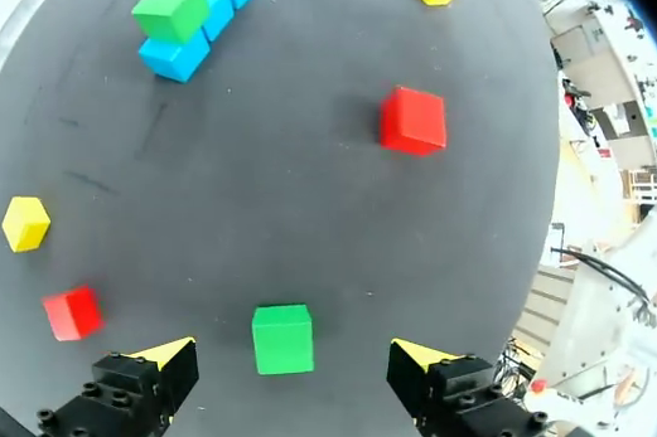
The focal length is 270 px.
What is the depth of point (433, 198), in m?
0.153
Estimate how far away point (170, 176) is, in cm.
14.5
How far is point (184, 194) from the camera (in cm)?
14.6
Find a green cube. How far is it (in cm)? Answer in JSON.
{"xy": [281, 328], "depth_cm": 12.7}
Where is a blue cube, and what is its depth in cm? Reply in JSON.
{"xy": [174, 61], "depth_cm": 11.4}
